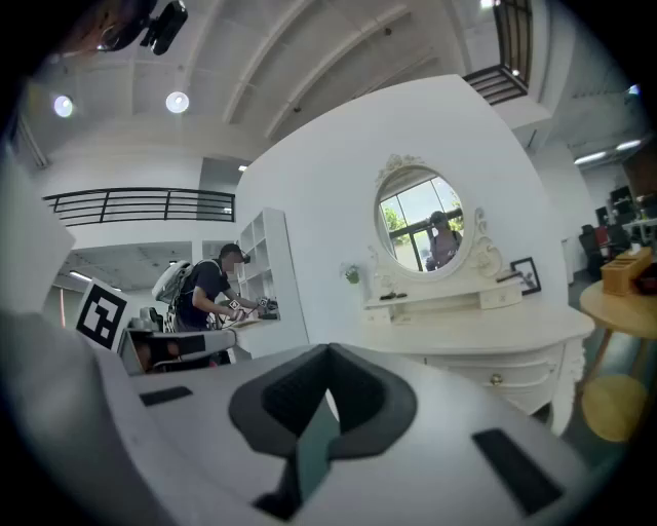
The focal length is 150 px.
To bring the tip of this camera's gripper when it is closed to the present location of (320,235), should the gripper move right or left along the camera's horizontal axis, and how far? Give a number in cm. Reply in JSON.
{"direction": "left", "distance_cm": 6.5}

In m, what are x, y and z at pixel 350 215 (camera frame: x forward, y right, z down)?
(1.031, 0.144, -0.337)

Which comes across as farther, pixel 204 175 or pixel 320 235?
pixel 204 175

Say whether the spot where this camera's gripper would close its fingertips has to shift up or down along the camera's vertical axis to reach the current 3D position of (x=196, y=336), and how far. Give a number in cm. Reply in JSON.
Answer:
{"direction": "down", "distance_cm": 2.1}

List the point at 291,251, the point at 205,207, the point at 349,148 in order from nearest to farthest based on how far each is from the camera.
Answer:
1. the point at 349,148
2. the point at 291,251
3. the point at 205,207

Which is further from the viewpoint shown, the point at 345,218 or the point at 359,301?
the point at 345,218

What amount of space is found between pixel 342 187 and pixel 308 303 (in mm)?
1037

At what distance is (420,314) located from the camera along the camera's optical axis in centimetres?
65.0

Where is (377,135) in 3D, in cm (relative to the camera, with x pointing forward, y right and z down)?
(81.1, 30.8, -83.7)

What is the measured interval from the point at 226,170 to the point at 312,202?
434.9cm

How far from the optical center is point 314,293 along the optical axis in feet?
4.425

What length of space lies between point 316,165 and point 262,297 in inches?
61.65

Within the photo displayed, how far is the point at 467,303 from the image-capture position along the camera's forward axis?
0.559 m

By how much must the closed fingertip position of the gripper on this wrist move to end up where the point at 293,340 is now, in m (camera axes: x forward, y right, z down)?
(1.248, -0.336, 0.664)

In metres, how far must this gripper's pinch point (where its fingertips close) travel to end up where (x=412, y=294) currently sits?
0.776

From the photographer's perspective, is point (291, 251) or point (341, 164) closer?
point (341, 164)

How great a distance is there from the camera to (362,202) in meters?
0.950

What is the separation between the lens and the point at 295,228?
1498 mm

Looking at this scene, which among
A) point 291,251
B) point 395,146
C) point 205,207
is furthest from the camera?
point 205,207

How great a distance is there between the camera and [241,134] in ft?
11.958

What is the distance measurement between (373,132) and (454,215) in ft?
2.438

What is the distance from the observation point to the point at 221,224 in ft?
9.444

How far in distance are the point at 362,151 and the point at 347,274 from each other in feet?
2.729

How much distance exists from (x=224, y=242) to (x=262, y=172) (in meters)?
1.785

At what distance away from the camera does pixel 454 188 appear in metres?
0.567

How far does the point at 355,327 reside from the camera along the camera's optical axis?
3.471 feet

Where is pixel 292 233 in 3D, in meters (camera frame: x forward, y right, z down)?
(1.542, -0.383, -0.312)
